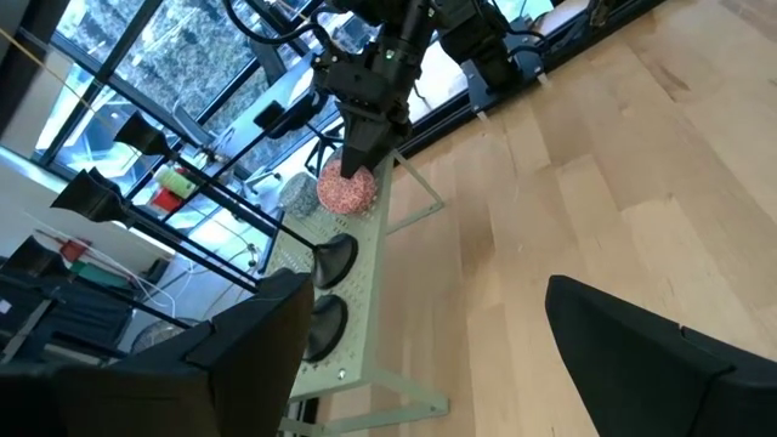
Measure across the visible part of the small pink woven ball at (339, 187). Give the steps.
Real size ≈ 6.8 cm
Opposite edges: (318, 180), (373, 198)
Apparent size = √((373 - 318)² + (198 - 180)²) = 58 px
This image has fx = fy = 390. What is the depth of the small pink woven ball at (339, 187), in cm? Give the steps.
Distance from the camera = focal length × real size / apparent size = 390 × 6.8 / 58 = 45.7 cm
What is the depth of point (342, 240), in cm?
43.9
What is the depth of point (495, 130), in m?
0.625
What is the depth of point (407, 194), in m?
0.688
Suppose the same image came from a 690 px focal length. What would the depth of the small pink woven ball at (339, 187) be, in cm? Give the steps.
Distance from the camera = focal length × real size / apparent size = 690 × 6.8 / 58 = 80.9 cm
